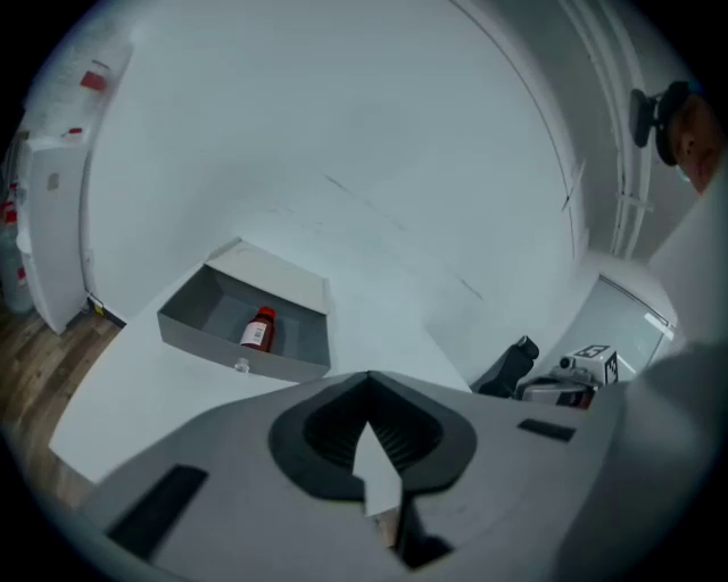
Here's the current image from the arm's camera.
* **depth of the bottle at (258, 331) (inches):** 8.0
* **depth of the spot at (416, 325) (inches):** 30.9
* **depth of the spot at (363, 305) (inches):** 24.4
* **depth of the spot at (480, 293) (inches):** 32.7
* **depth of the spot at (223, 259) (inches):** 9.4
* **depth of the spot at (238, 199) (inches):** 15.2
